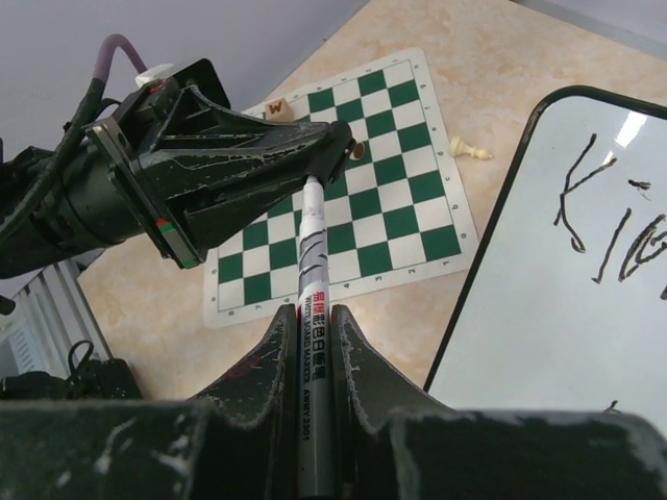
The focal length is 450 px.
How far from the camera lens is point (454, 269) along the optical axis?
1.541 ft

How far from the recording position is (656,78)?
18.80 inches

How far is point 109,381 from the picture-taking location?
0.523 meters

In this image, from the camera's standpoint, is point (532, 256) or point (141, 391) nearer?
point (532, 256)

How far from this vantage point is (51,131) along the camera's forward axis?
581 mm

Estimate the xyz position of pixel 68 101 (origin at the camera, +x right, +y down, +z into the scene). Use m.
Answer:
(-0.340, -0.190, 0.571)

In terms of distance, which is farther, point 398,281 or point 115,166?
point 398,281

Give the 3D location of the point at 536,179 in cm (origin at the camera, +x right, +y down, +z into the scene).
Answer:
(12.4, -4.3, 27.6)

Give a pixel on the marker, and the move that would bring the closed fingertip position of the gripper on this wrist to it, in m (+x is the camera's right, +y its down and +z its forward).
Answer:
[312,245], offset (-0.003, -0.023, 0.005)

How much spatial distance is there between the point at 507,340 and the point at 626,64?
14.91 inches

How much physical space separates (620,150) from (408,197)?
0.291 m

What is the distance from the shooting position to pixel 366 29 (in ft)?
2.176

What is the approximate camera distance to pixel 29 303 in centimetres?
67.6

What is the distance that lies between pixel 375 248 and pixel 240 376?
1.413ft

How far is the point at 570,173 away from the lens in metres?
0.261

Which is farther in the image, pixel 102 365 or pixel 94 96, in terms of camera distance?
pixel 102 365

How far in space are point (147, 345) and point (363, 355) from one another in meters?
0.542

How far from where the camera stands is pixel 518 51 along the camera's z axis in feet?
1.820
